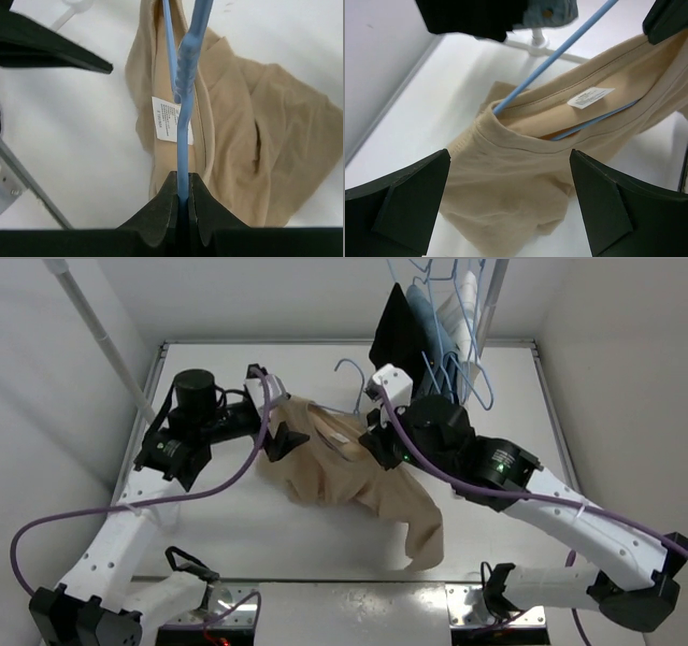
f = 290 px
Q: the depth at the t-shirt at (271, 146)?
A: Somewhere near 0.458 meters.
Q: Say how far pixel (44, 189) is from the t-shirt at (271, 146).
A: The distance is about 0.380 meters.
Q: Along the viewing direction, how far away is pixel (256, 194)?
A: That's 0.440 meters.
Q: Estimate how far from the lens pixel (44, 189) is.
A: Pixel (44, 189) sits about 0.483 meters away.
Q: Report the depth value at pixel (324, 173).
A: It's about 0.438 meters away.
Q: From the camera, how far is pixel (47, 45)?
A: Looks like 0.167 meters.
